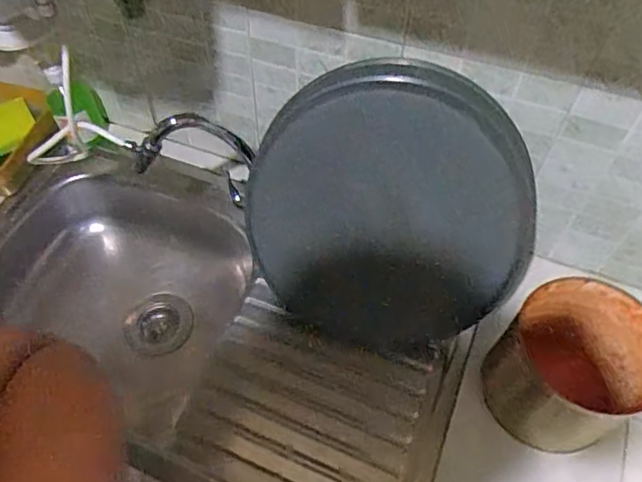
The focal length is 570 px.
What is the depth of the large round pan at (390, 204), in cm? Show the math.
Edges: (242, 202), (537, 202)
Real size ≈ 38.0 cm
Apparent size = 537 - 242 = 295 px
Distance from the camera = focal length × real size / apparent size = 570 × 38.0 / 295 = 73.4 cm
